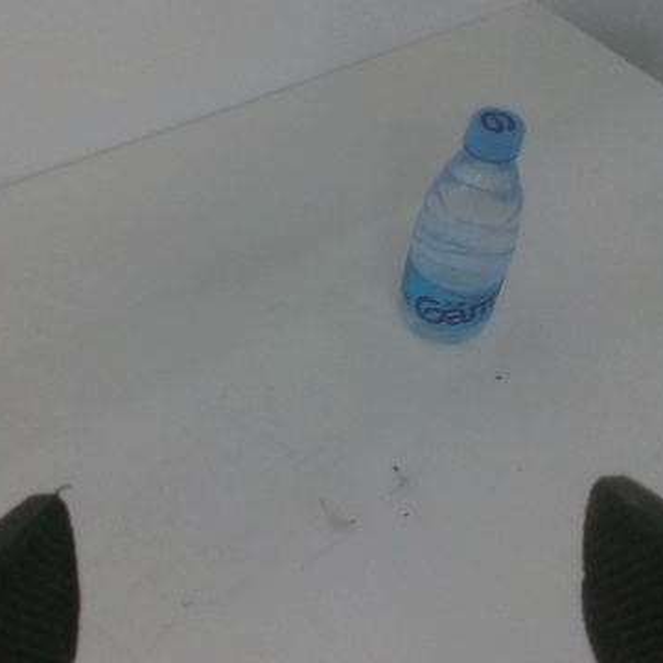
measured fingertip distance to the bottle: 38.0cm
